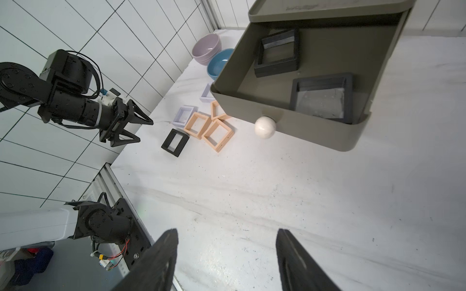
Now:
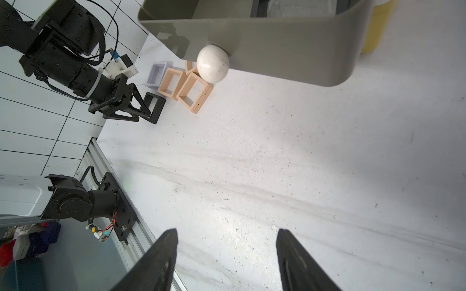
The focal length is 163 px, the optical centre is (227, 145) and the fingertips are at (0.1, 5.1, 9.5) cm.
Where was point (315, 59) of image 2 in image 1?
[337, 138]
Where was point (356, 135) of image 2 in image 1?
[354, 183]
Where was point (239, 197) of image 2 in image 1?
[258, 229]
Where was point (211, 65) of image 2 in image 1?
[266, 129]
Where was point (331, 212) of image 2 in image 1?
[339, 245]
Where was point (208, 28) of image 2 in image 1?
[263, 108]
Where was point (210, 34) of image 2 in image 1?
[263, 110]
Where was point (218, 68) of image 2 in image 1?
[271, 131]
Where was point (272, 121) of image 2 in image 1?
[286, 166]
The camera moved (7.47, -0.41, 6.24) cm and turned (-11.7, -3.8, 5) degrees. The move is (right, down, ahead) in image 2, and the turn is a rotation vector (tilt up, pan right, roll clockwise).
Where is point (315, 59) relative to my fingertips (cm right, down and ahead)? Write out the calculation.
Match in image 1: (337, 138)
Lens distortion: small
Without the rotation = (337, 138) rotated by (11.7, 3.8, -5) degrees = (355, 92)
Disparity in x = 355 - 315 = 40 px
Pixels from centre = 355 - 227 = 128 px
Depth = (focal length × move right - pixels from centre × move ahead) / disparity = (163 × 7.47 - 128 × 6.24) / 40 = (1217.61 - 798.72) / 40 = 418.89 / 40 = 10.5 cm
Right of the camera ≈ 5.7 cm
Down from the camera ≈ -5.2 cm
Offset = (right, down, depth) - fingertips = (5.7, -5.2, 10.5) - (0.1, 5.1, 9.5) = (5.6, -10.3, 1.0) cm
If I closed now, would that point be between the fingertips? no
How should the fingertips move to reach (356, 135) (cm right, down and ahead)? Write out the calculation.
Match in image 1: (354, 183)
Lens distortion: small
Without the rotation = (354, 183) rotated by (11.7, 3.8, -5) degrees = (371, 138)
Disparity in x = 371 - 356 = 15 px
Pixels from centre = 371 - 227 = 144 px
Depth = (focal length × move right - pixels from centre × move ahead) / disparity = (163 × 7.47 - 144 × 6.24) / 15 = (1217.61 - 898.56) / 15 = 319.05 / 15 = 21.3 cm
Right of the camera ≈ 17.0 cm
Down from the camera ≈ -1.2 cm
Offset = (right, down, depth) - fingertips = (17.0, -1.2, 21.3) - (0.1, 5.1, 9.5) = (16.9, -6.3, 11.8) cm
If I closed now, would that point be between the fingertips? no
